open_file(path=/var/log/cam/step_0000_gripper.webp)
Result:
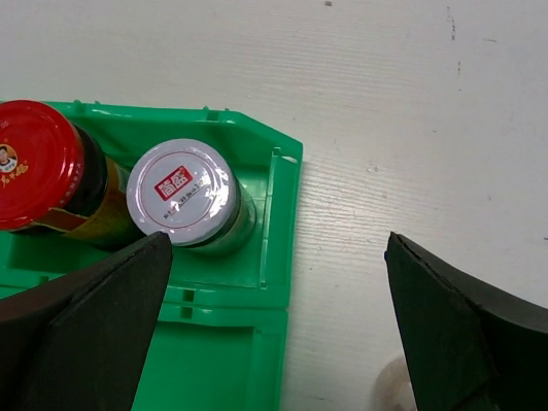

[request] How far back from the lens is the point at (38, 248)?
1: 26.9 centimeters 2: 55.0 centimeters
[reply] 1
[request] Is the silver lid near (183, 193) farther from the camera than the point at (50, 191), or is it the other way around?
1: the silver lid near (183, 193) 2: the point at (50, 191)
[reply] 1
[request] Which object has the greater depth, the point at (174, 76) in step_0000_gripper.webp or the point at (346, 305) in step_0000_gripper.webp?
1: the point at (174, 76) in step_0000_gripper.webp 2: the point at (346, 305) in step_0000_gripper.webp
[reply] 1
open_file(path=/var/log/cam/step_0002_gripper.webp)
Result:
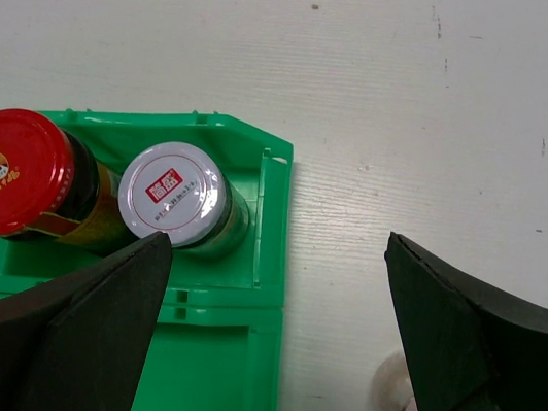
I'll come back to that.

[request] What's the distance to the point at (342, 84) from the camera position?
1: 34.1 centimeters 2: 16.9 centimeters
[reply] 1
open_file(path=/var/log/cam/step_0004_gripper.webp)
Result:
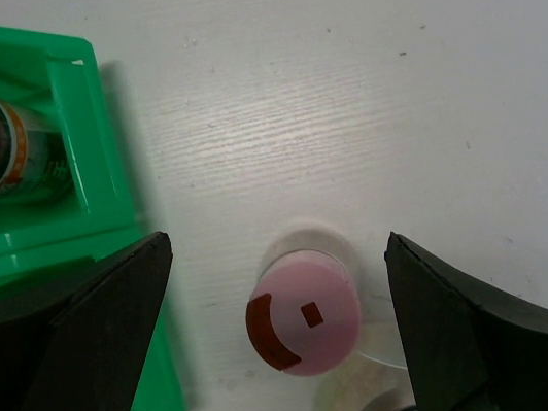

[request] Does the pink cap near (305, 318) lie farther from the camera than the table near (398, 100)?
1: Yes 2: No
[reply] 2
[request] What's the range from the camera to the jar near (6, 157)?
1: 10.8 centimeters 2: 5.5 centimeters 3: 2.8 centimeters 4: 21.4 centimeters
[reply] 4
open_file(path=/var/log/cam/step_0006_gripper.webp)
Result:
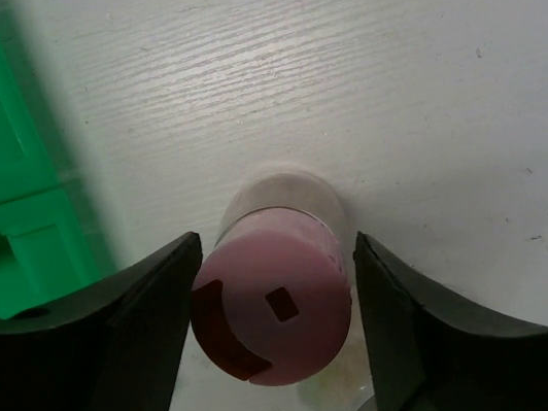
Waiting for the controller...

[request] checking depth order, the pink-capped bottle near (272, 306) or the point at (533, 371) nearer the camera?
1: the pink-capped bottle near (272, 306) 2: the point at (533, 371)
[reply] 2
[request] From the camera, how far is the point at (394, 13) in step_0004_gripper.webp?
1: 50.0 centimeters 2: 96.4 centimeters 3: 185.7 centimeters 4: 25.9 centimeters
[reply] 4
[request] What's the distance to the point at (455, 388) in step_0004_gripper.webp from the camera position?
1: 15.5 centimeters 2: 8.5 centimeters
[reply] 2
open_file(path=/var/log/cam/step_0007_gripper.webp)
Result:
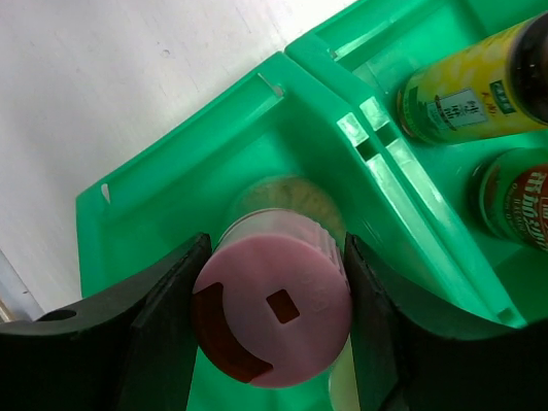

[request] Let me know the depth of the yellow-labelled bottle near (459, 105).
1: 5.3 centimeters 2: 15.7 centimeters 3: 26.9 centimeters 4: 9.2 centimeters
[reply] 2
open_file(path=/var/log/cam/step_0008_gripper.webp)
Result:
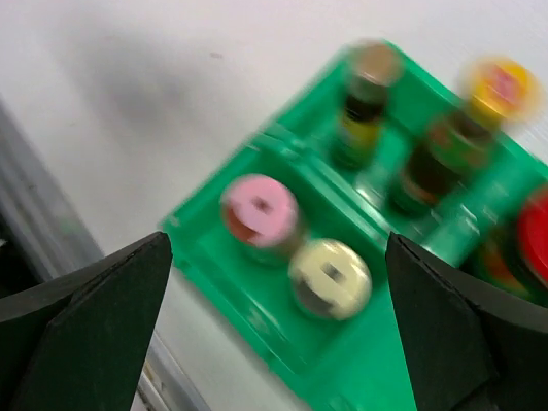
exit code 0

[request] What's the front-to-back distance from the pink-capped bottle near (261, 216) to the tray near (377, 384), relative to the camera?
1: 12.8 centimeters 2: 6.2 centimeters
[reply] 2
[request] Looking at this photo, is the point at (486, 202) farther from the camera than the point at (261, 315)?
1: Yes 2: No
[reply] 2
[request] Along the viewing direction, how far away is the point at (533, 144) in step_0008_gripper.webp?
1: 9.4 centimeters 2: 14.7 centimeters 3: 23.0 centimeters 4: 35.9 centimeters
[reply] 4
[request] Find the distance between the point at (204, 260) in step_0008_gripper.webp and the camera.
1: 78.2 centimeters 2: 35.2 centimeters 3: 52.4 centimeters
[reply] 2
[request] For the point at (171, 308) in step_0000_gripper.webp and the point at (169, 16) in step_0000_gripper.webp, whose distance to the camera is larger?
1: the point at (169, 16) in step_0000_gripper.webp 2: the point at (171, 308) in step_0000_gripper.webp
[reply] 1
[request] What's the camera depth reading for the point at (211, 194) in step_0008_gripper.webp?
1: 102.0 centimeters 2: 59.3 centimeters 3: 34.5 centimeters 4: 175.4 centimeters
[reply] 3
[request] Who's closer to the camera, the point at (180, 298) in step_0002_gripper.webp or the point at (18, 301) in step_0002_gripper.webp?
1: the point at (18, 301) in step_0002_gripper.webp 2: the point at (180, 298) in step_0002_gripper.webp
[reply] 1
